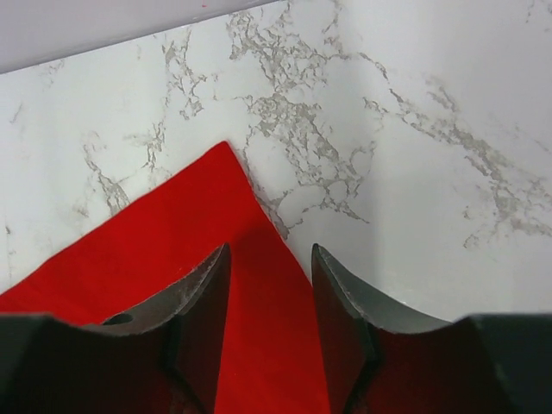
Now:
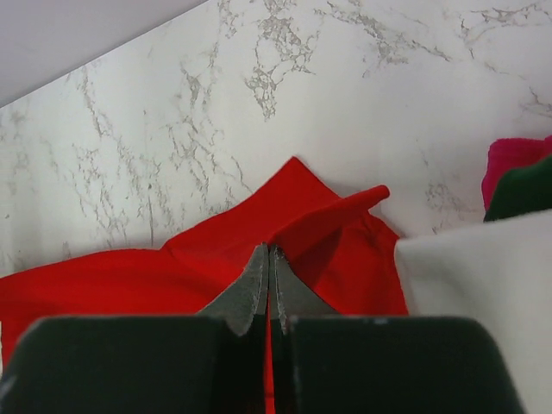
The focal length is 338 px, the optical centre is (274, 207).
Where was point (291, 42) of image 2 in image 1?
[317, 153]
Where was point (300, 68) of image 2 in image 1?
[338, 206]
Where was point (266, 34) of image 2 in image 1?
[265, 127]
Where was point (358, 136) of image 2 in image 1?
hidden
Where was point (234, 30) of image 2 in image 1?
[197, 105]
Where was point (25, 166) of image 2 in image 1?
out of view
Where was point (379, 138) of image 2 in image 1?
hidden
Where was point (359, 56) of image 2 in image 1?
[456, 206]
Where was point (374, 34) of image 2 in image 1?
[486, 171]
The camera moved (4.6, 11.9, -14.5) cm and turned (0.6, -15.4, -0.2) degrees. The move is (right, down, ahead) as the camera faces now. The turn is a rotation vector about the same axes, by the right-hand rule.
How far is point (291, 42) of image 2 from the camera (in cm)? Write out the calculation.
Match in image 1: (317, 153)
Lens distortion: small
Without the rotation = (317, 153) rotated by (-0.6, 15.4, 0.2) degrees = (415, 153)
Shift in x = 415 - 291 = 124 px
Pixels from centre = 415 - 274 = 141 px
Depth = (focal length · move right - pixels from centre · move ahead) / shift = (338 · 4.6 - 141 · (-14.5)) / 124 = (1554.8 - (-2044.5)) / 124 = 3599.3 / 124 = 29.0 cm
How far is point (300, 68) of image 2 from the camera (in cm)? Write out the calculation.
Match in image 1: (338, 206)
Lens distortion: small
Without the rotation = (338, 206) rotated by (-0.6, 15.4, 0.2) degrees = (440, 210)
Shift in y = 210 - 68 = 142 px
Pixels from centre = 210 - 207 = 3 px
Depth = (focal length · move down - pixels from centre · move ahead) / shift = (338 · 11.9 - 3 · (-14.5)) / 142 = (4022.2 - (-43.5)) / 142 = 4065.7 / 142 = 28.6 cm
